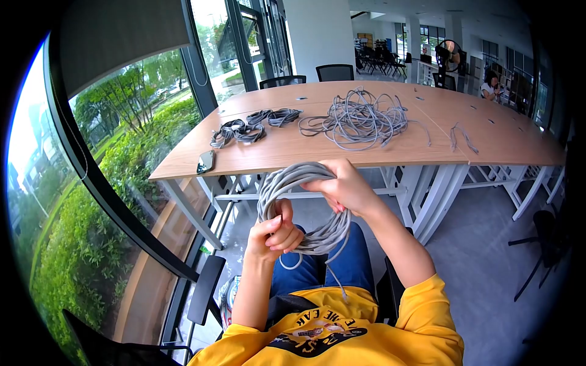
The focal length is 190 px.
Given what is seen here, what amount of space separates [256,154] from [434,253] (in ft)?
4.168

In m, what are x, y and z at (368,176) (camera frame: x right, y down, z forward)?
(0.846, -0.083, 2.023)

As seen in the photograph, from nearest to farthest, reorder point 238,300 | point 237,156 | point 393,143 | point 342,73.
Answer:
point 238,300, point 393,143, point 237,156, point 342,73

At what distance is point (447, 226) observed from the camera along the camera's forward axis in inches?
37.76

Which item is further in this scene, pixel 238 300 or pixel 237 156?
pixel 237 156

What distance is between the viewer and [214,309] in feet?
1.427

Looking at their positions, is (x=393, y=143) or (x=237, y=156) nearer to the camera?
(x=393, y=143)

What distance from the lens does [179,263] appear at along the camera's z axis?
0.939m

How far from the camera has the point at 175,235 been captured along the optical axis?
1.225 metres

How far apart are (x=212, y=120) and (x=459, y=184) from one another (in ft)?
4.871

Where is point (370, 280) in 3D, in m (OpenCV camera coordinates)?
(0.243, 0.308, 0.505)

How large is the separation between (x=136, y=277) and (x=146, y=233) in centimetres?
49.1

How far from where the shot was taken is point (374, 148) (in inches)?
23.58

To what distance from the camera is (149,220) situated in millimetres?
1178

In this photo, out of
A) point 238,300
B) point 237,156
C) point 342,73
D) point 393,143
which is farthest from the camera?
point 342,73

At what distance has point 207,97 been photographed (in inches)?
50.07

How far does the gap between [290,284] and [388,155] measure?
20.77 inches

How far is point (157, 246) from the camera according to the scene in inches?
30.61

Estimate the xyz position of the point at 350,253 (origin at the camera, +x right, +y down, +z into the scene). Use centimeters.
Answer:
(18.1, 22.5, 55.4)

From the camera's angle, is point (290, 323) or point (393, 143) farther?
point (393, 143)

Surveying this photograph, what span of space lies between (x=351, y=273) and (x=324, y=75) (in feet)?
7.309

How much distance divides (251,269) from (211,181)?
3.379 ft

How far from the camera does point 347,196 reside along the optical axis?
0.221 meters
